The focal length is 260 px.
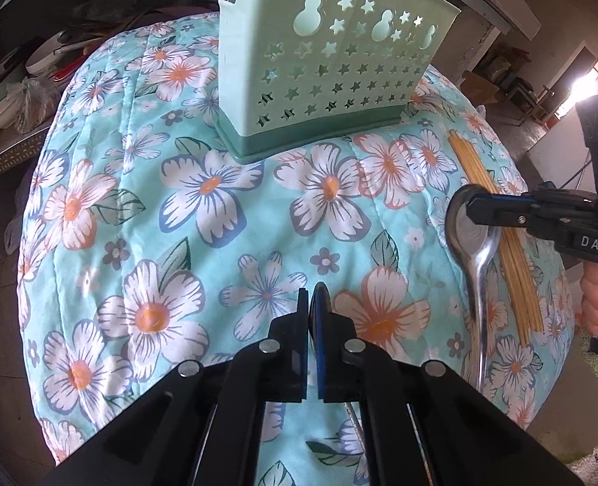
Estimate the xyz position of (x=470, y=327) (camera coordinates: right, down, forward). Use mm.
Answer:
(130, 66, 158)

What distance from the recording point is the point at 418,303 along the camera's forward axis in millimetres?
156

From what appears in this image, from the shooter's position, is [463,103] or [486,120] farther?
[486,120]

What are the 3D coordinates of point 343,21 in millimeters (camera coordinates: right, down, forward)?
(23, -125, 104)

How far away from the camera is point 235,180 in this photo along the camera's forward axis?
0.155 m

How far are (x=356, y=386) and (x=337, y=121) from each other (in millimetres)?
185

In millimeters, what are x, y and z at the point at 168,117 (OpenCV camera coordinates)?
(-102, -95, 163)

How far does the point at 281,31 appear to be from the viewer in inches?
3.81

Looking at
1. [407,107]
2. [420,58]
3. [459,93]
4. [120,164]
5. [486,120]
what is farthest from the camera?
[486,120]

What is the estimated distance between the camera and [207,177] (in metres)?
0.153

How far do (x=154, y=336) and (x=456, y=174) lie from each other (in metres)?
0.275

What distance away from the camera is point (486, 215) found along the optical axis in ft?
0.453

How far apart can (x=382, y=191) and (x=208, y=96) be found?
0.532ft

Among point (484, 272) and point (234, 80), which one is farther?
point (484, 272)

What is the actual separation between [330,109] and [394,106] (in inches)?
3.38

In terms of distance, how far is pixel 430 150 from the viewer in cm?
21.3

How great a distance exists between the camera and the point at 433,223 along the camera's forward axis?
184 mm

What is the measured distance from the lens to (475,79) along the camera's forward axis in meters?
0.692

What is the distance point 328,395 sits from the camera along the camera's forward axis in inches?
2.70

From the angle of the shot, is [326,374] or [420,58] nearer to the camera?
[326,374]

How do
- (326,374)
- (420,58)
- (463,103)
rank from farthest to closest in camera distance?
1. (463,103)
2. (420,58)
3. (326,374)

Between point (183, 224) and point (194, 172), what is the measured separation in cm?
3.8

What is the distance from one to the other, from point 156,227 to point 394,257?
15.2cm
